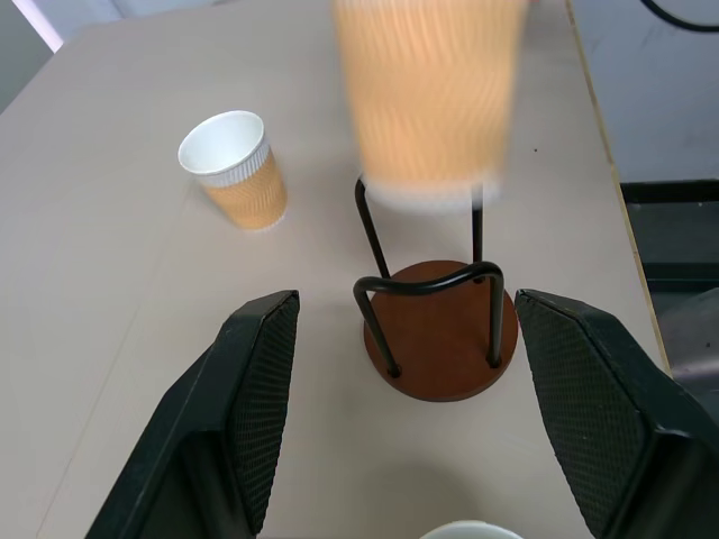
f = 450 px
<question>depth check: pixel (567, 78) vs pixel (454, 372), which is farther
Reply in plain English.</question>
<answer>I think pixel (567, 78).</answer>
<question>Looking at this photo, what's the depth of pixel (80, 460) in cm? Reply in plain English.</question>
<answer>32.0 cm.</answer>
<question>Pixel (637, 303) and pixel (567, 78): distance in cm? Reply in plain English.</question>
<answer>I get 25.0 cm.</answer>
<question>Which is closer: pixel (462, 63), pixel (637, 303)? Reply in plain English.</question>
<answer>It's pixel (462, 63).</answer>
